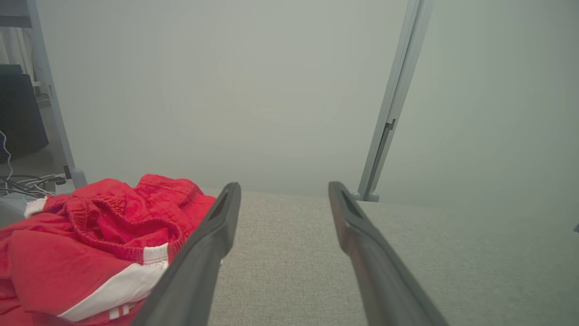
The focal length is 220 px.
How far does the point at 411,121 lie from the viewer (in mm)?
682

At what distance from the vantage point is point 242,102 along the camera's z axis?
25.03 inches

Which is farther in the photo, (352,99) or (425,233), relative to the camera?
(352,99)

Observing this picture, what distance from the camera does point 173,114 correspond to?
644mm

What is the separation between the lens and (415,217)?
16.66 inches

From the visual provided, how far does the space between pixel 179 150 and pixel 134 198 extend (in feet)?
1.432

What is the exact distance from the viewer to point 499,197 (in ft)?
2.602

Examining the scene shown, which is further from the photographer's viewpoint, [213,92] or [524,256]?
[213,92]

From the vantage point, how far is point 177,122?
2.146ft

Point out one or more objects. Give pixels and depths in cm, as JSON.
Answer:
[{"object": "shorts", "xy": [90, 235], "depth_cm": 21.2}]

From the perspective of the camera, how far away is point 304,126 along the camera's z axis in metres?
0.669

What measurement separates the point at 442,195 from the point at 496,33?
0.521 metres

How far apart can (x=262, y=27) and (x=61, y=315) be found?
0.616m

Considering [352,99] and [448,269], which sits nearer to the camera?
[448,269]

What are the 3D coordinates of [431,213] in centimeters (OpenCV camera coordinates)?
(29.1, 11.3, 44.7)

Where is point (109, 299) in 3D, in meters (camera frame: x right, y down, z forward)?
(-0.145, 0.116, 0.173)

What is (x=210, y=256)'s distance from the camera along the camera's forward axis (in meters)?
0.070

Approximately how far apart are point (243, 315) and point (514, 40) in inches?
36.07
